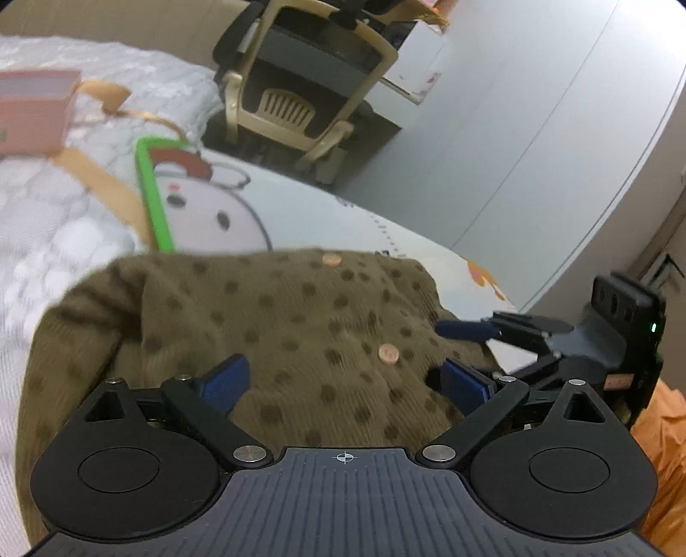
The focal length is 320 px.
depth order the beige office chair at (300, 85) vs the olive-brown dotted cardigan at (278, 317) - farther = beige office chair
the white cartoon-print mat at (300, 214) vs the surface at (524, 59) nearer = white cartoon-print mat at (300, 214)
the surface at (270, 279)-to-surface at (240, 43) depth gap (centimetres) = 58
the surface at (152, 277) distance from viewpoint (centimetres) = 15
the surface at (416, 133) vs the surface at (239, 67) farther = surface at (416, 133)
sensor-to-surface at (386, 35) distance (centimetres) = 155
